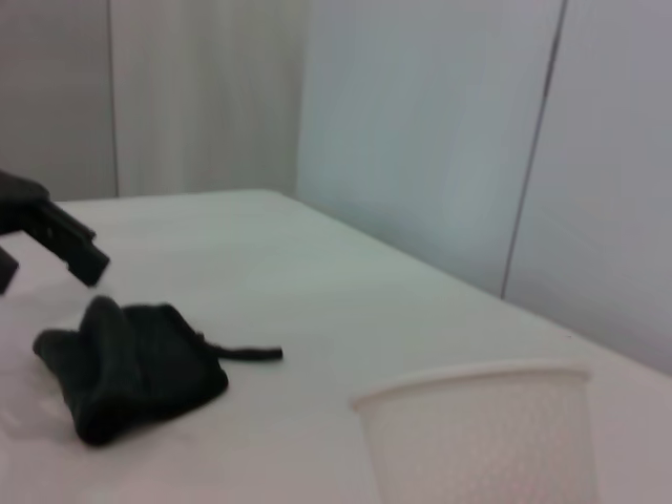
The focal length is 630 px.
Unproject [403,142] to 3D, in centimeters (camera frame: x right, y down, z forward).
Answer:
(6.5, -12.0, 68.0)

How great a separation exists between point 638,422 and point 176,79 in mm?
1252

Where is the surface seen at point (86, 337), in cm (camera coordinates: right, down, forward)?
(-15.4, 5.0, 38.6)

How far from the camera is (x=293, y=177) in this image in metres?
0.877

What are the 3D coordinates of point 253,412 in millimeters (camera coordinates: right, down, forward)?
(-50, 88, 356)

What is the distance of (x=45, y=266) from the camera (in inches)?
20.65

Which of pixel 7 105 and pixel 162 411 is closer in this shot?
pixel 162 411

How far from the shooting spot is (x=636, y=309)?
0.487 meters

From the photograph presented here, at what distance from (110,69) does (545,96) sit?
1507 millimetres

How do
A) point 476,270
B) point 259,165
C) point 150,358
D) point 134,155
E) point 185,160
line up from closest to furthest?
point 150,358 → point 476,270 → point 259,165 → point 185,160 → point 134,155

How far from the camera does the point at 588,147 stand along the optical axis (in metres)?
0.504

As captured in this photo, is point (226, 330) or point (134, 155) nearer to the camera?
point (226, 330)

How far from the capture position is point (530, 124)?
1.790ft

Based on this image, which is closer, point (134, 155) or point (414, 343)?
point (414, 343)

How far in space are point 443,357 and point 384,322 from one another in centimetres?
6.2

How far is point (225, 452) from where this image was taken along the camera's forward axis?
1.053ft

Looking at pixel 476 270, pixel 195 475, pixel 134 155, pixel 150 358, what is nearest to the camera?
pixel 195 475

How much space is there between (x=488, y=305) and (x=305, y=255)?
0.180m

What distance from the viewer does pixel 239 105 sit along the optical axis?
1186mm

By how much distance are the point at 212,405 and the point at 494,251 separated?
0.330 m

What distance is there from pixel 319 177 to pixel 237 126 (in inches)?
17.52

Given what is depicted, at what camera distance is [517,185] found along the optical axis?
56.4cm

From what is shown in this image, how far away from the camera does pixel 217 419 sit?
1.135 ft
